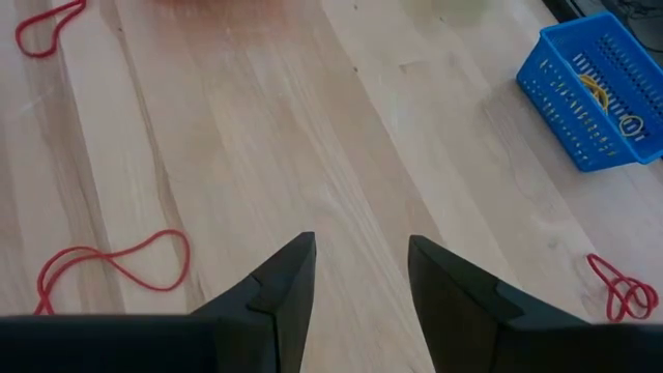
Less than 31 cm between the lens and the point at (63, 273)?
yes
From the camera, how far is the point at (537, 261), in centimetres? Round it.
29 cm
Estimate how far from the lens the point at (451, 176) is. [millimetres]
304 mm
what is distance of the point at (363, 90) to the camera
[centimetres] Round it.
32 cm
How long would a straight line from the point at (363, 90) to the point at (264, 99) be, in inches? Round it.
4 in
